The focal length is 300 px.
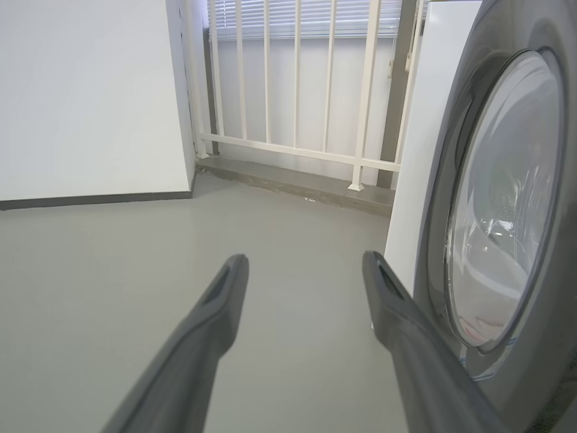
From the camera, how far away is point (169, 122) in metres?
1.40

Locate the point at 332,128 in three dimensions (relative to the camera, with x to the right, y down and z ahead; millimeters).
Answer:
(206, -420, 1404)

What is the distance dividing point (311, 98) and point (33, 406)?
135.7 centimetres

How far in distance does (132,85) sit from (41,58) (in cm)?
35.6

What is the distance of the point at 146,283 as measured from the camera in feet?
3.01

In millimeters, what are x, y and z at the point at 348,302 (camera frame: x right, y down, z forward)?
(166, 241, 830)

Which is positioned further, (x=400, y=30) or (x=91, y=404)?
(x=400, y=30)

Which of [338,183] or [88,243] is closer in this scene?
[88,243]

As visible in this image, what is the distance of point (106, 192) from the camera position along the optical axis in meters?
1.51

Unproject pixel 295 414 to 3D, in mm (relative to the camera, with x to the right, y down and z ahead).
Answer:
(13, 370, 563)

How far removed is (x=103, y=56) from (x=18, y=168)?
0.65 metres

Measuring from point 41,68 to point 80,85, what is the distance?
15.3cm

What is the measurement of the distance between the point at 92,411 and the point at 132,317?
0.25 meters

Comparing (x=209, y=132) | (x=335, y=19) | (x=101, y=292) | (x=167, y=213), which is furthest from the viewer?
(x=209, y=132)

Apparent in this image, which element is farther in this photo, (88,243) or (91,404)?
(88,243)

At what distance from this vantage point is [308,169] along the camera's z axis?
165.7 centimetres

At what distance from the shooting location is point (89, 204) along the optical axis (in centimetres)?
144.3

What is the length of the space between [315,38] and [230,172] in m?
0.83

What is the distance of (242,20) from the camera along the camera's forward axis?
1.40m

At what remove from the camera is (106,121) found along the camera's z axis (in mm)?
1378

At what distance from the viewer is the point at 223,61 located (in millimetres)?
1578

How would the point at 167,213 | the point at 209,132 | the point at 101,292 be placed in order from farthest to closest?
the point at 209,132
the point at 167,213
the point at 101,292

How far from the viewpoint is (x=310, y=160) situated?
64.16 inches
